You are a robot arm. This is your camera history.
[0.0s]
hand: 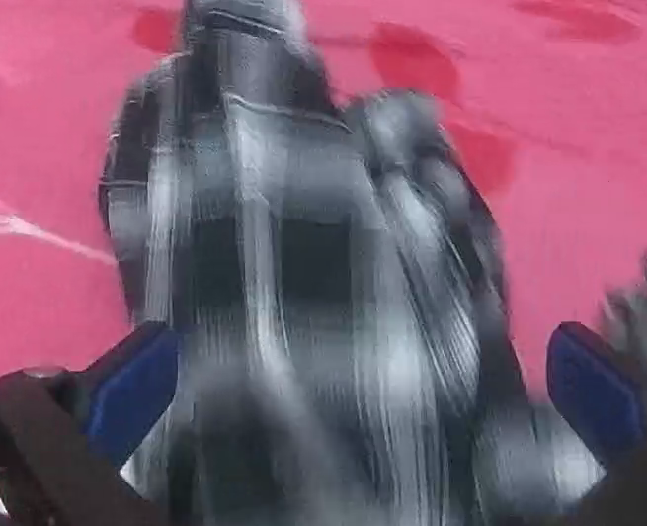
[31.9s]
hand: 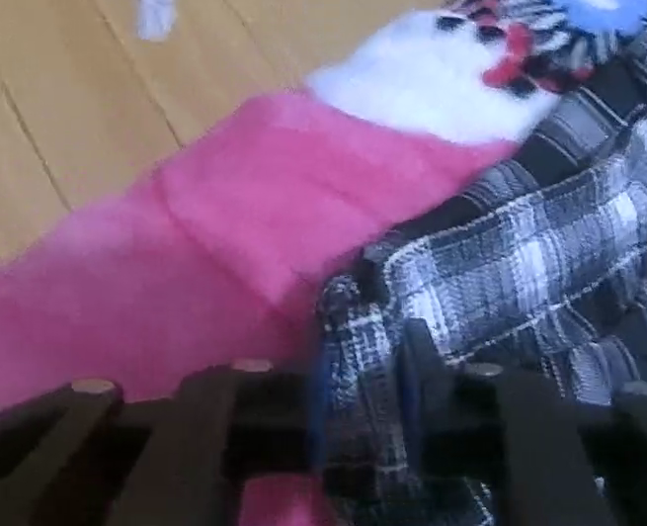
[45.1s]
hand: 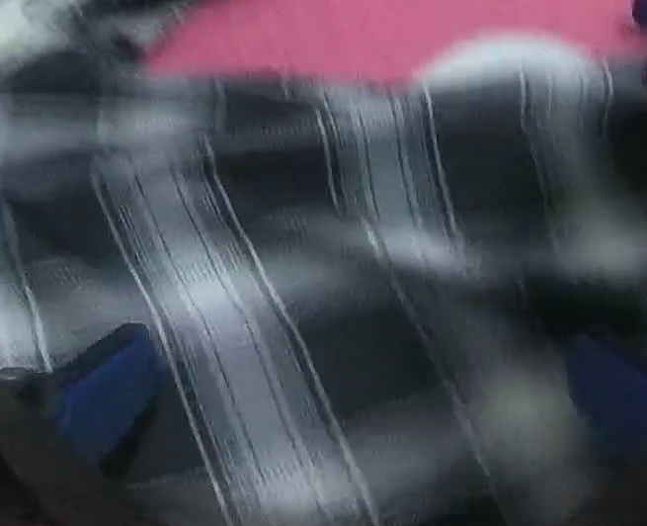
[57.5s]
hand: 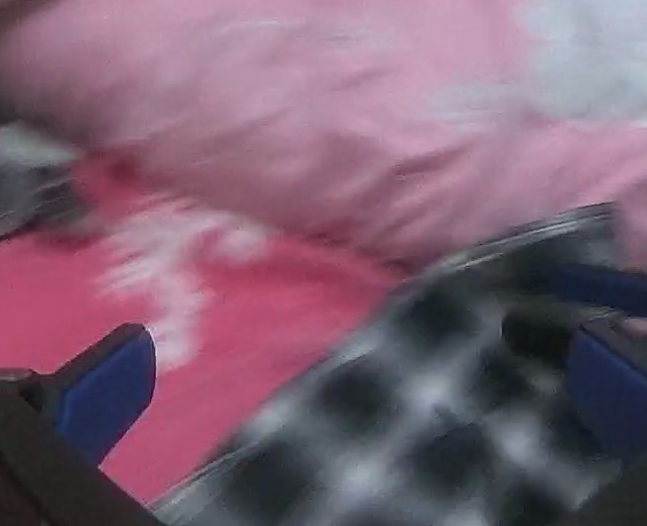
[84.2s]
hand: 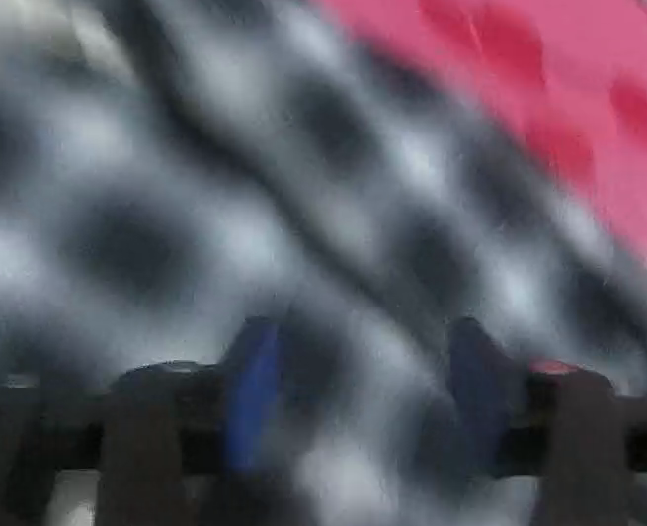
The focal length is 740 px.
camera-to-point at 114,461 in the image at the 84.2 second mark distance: 7.7 cm
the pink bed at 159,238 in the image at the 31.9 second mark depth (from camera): 23.3 cm
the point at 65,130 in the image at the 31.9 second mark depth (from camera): 78.6 cm
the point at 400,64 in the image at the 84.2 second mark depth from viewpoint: 32.0 cm
